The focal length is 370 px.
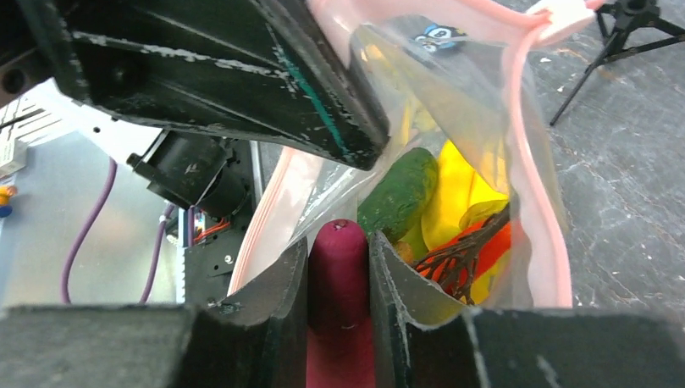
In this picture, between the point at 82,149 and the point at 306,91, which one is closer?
the point at 306,91

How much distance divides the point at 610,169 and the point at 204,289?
1.517 feet

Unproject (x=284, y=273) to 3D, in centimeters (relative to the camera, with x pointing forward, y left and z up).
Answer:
(9.8, 1.5, -2.1)

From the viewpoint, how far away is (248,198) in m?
0.469

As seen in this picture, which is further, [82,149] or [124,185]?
[82,149]

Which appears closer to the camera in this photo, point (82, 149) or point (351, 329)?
point (351, 329)

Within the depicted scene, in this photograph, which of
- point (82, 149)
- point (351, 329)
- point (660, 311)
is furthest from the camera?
point (82, 149)

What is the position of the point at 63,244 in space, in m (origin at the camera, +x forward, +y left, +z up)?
(0.542, 0.416, -0.075)

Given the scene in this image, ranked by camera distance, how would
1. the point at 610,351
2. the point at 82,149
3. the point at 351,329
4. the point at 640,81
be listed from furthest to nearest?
1. the point at 82,149
2. the point at 640,81
3. the point at 351,329
4. the point at 610,351

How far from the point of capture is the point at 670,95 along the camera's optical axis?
378 millimetres

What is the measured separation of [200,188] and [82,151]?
0.390 m

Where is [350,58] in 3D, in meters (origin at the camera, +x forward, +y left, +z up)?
(0.094, -0.002, 0.035)

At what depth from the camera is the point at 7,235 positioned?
585 millimetres

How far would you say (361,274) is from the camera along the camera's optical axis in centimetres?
12.5

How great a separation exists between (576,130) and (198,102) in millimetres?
412

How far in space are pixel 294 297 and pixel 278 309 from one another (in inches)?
0.42

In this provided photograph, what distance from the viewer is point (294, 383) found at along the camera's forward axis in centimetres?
8.6

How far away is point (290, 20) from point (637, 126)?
0.433 metres

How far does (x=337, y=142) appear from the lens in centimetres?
10.6

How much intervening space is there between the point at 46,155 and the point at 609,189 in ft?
2.760

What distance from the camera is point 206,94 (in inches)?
4.03

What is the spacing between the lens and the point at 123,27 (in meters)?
0.086

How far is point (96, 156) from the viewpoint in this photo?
606 mm
